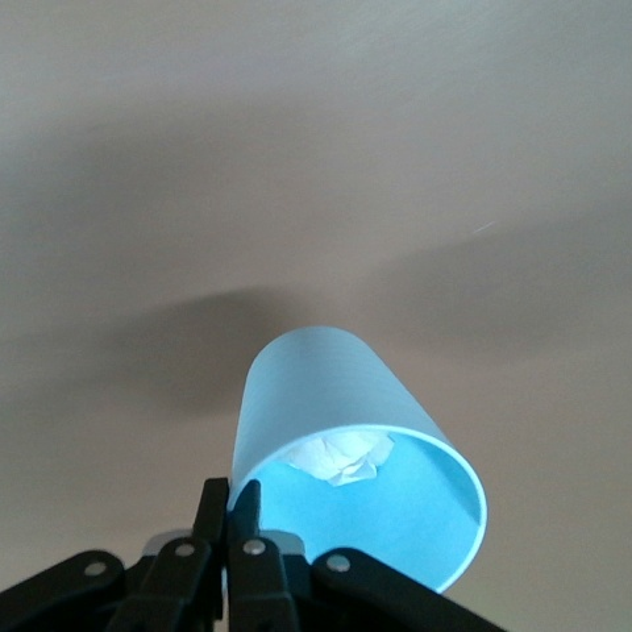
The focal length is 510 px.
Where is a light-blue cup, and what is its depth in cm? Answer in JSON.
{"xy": [317, 382], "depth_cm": 16.4}
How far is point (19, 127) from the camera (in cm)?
25.4
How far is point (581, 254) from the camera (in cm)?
28.1
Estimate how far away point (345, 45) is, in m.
0.237
